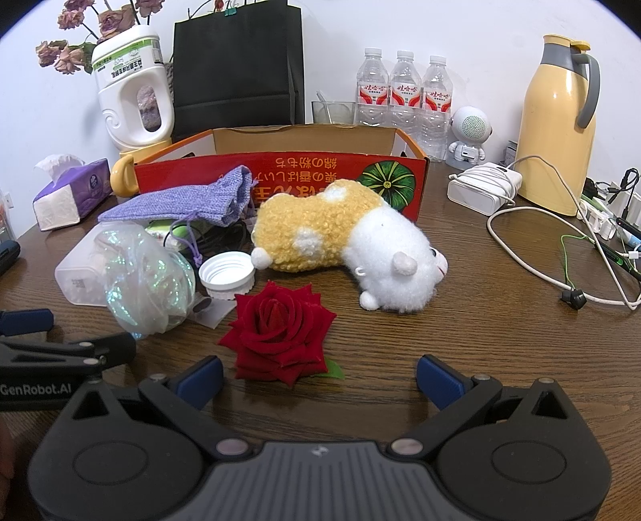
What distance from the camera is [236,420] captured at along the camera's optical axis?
13.3cm

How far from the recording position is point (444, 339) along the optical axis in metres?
0.175

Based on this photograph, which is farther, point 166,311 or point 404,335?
point 404,335

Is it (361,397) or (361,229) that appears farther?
(361,229)

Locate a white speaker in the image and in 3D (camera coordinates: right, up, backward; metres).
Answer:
(470, 134), at (0.284, 0.293, -0.463)

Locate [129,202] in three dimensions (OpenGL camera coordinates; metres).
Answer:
(-0.189, 0.085, -0.241)

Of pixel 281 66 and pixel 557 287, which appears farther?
pixel 281 66

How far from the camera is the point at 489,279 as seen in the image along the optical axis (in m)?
0.224

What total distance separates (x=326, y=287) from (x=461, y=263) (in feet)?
0.408

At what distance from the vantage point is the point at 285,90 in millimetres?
434

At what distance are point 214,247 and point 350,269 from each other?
0.370 ft

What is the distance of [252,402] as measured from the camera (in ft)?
0.465

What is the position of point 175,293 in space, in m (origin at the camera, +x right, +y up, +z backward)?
(-0.082, -0.003, -0.153)

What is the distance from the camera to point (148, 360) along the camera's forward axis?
15.9 centimetres

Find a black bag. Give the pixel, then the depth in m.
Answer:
(236,68), 0.420 m

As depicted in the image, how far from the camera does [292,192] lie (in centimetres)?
28.9

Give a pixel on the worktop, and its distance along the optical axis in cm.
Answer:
[481, 341], 17.2 cm

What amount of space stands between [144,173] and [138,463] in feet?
1.101

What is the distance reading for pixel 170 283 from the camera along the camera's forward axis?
0.495 feet

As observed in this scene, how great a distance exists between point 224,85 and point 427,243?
1.649 ft
